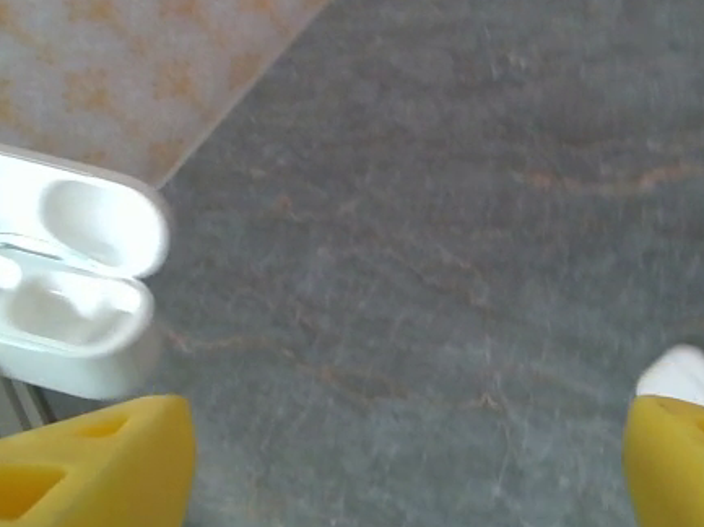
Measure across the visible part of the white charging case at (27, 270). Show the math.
Actual size ≈ 4.9 cm
Edge pixels: (2, 373), (55, 160)
Apparent size = √((55 − 2)² + (373 − 160)²) = 219 px
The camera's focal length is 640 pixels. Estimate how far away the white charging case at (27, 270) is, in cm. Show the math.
Depth = focal length × actual size ÷ apparent size = 640 × 4.9 ÷ 219 = 14.3 cm
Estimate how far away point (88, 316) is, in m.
0.137
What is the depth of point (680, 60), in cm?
47.0
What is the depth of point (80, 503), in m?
0.064
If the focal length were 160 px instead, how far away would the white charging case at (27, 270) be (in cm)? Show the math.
Depth = focal length × actual size ÷ apparent size = 160 × 4.9 ÷ 219 = 3.6 cm
